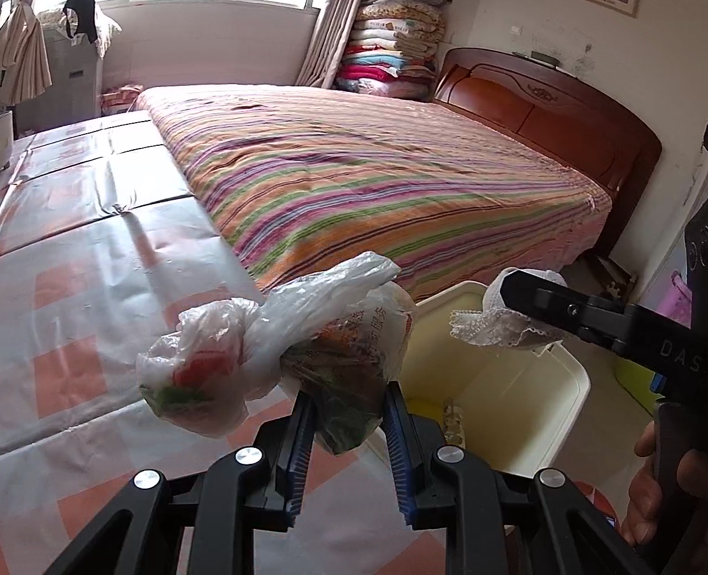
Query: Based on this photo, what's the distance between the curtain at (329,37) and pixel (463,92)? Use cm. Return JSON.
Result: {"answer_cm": 122.1}
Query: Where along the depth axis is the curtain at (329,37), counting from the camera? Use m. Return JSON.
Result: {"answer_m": 2.280}
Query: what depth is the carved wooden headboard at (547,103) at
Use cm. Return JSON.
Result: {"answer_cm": 170.3}
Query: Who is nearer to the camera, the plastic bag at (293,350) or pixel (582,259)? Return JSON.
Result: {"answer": "plastic bag at (293,350)"}
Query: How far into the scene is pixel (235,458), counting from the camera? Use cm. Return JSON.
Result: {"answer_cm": 7.5}
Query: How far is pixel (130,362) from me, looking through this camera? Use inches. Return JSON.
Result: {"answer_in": 7.2}
